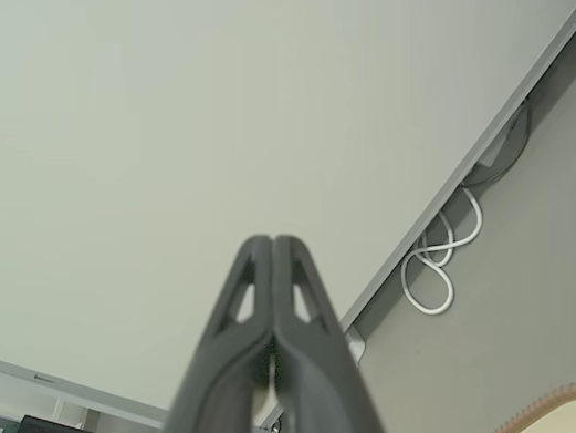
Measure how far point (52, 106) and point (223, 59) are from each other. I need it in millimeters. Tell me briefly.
Straight-line distance, point (52, 106) to point (223, 59): 231 millimeters.
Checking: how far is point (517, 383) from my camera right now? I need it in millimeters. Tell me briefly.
Point (517, 383) sits 656 millimeters from the camera.
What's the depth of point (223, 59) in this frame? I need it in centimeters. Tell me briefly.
The camera is separated from point (223, 59) by 68.5 centimeters.
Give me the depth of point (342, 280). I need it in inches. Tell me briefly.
From the lens, point (342, 280) is about 34.9 inches away.
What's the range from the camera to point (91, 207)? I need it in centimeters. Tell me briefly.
In camera coordinates, point (91, 207) has a depth of 77.6 centimeters.
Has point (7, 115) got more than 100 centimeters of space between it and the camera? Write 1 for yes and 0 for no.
0
